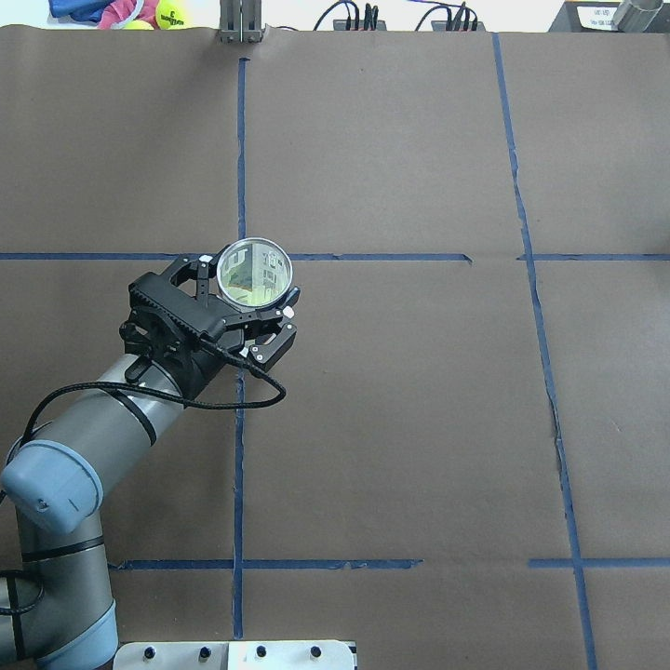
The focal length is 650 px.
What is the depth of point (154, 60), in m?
1.02
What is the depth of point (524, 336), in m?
0.86
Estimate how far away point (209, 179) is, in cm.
93.9
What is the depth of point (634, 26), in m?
1.07
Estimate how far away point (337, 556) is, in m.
0.76
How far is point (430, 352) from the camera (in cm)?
85.2
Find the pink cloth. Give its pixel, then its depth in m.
(115, 14), 1.161 m
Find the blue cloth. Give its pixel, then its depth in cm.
(82, 12), 116.6 cm
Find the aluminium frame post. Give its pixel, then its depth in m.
(240, 20), 0.992 m
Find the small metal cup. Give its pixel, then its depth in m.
(631, 16), 1.075 m
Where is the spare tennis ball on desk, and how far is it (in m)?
(170, 16), 1.119 m
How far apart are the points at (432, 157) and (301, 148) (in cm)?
19.3
